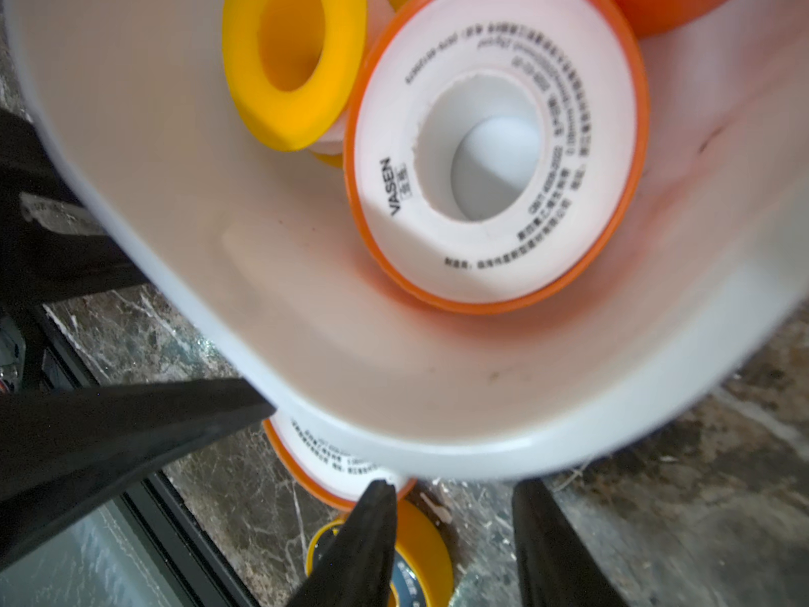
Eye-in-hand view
Operator: Should the gripper move to the right or to the left in order to pull away from the yellow spool @ column 420, row 547?
Robot: right
Operator: The sealing tape spool @ column 538, row 64 to the right of the gripper?
Robot: yes
Operator: To put the sealing tape spool @ column 538, row 64 at the yellow spool @ column 420, row 547, which way in the frame must it move? Answer with up or down.
Robot: down
Operator: Camera-relative depth: does the sealing tape spool @ column 538, row 64 move closer or farther to get to the yellow spool @ column 420, row 547?
Robot: farther
